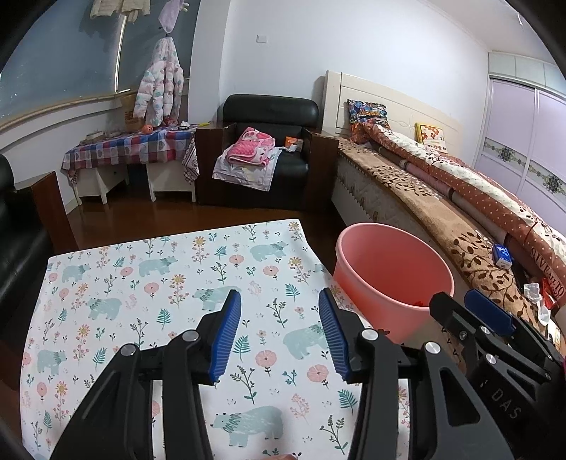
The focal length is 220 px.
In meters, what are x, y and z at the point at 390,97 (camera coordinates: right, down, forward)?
(1.022, -1.331, 1.526)

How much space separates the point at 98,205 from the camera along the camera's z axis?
1.371 meters

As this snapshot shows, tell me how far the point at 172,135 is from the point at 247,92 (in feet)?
2.846

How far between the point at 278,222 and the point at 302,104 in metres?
1.632

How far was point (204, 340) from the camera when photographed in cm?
7.4

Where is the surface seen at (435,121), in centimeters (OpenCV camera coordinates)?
(165.3, -126.6, 163.2)

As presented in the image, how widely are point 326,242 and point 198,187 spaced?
35.78 inches

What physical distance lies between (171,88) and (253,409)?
191.4 cm

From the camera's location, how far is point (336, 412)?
0.160m

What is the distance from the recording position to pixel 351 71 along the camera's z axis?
1.482 metres

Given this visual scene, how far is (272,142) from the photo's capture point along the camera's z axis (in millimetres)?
1454

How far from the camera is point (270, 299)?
28.2 centimetres

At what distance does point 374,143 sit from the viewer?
1.371 metres

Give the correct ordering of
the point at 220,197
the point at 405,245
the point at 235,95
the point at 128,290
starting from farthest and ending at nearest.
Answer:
the point at 235,95, the point at 220,197, the point at 405,245, the point at 128,290

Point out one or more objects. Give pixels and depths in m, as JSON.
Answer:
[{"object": "bear-and-flower tablecloth", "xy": [159, 283], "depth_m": 0.272}, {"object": "pink plastic bucket", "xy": [439, 272], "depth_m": 0.324}, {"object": "checked-cloth side table", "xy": [131, 149], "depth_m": 1.153}, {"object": "black armchair", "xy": [269, 117], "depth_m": 1.567}]

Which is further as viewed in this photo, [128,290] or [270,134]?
[270,134]

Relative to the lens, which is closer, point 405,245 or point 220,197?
point 405,245

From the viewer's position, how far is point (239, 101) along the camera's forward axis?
1.530 metres
